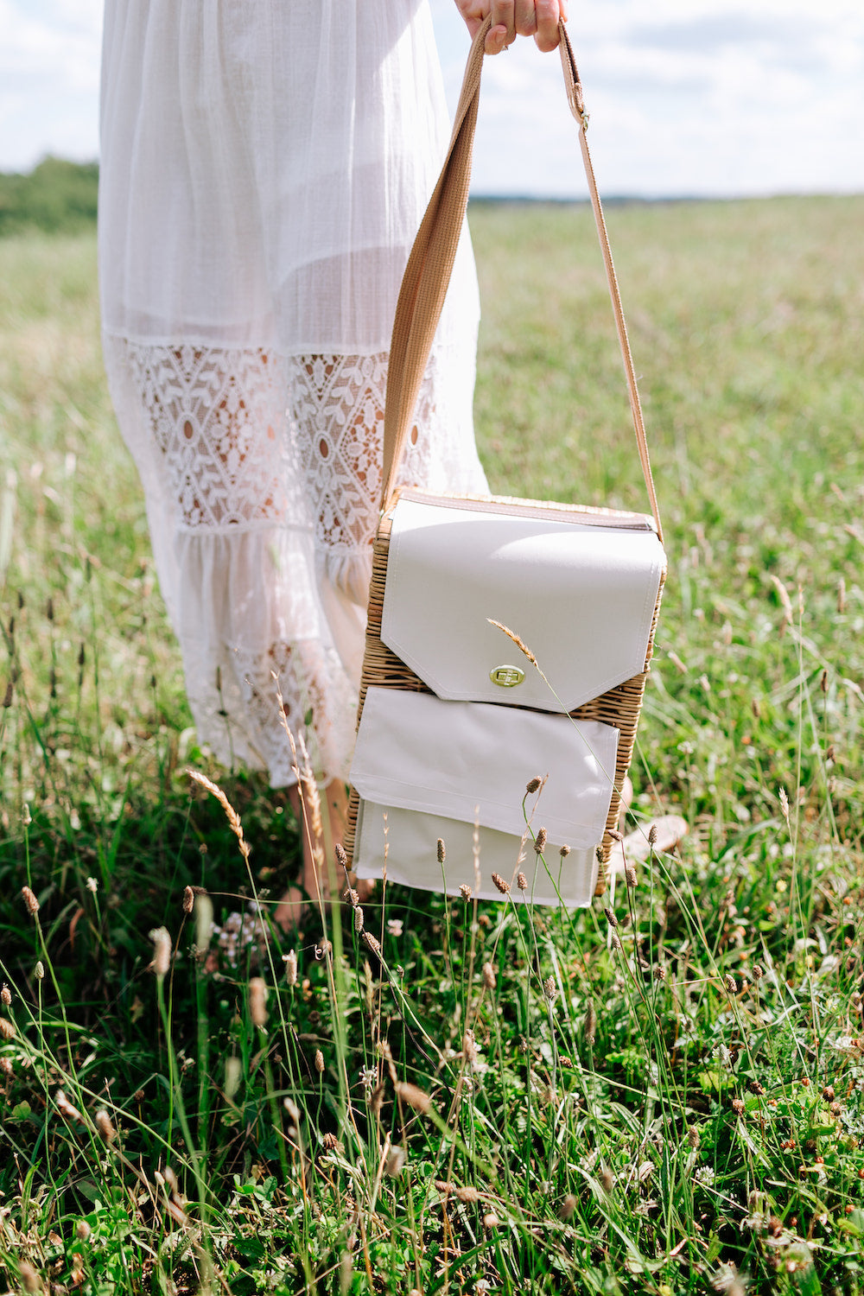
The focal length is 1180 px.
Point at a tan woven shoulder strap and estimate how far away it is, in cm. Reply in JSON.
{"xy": [443, 254], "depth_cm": 106.8}
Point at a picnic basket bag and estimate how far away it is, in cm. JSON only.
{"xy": [493, 634], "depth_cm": 104.5}
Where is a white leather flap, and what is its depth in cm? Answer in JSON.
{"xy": [524, 594], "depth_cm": 103.0}
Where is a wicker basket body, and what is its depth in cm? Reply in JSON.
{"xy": [411, 682], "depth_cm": 108.1}
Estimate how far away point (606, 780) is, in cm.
105.1
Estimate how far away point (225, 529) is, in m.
1.31
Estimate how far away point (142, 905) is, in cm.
131.6
